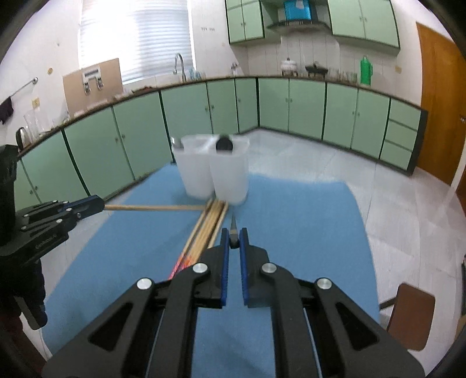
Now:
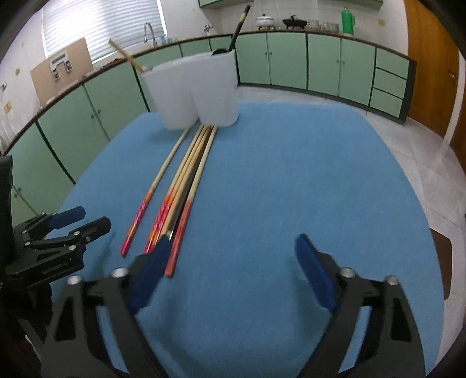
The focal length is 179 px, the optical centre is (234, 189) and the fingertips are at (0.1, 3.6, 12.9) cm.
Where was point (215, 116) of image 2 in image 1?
[228, 196]
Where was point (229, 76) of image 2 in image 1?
[241, 170]
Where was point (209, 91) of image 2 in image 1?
[225, 178]
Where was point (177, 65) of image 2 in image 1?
[202, 154]
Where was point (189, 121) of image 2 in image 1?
[207, 194]
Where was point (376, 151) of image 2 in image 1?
[351, 236]
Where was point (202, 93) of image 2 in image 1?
[220, 178]
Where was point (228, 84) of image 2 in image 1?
[240, 175]
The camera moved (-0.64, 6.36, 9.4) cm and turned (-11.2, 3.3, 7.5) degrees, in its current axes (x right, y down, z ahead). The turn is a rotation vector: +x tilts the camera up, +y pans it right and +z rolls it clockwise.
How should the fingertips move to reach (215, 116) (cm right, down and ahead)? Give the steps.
In image 1: (228, 196)
Lens distortion: too large to triangulate
Depth by eye ~ 27.2 cm
Right of the camera ~ -2.9 cm
Down from the camera ~ -12.0 cm
From the fingertips = (right, down, depth) - fingertips = (-2.9, -12.0, 27.2) - (0.1, 3.6, 12.9) = (-3.0, -15.6, 14.3) cm
If I closed now, would that point be between the fingertips? no
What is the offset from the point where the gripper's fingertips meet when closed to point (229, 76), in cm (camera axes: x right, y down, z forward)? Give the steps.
In image 1: (241, 170)
Lens distortion: too large to triangulate
Depth by eye ~ 22.2 cm
Right of the camera ~ -0.7 cm
Down from the camera ~ -16.5 cm
From the fingertips = (right, down, depth) - fingertips = (-0.7, -16.5, 22.2) - (0.1, 3.6, 12.9) = (-0.8, -20.1, 9.3) cm
If I closed now, would that point be between the fingertips? no
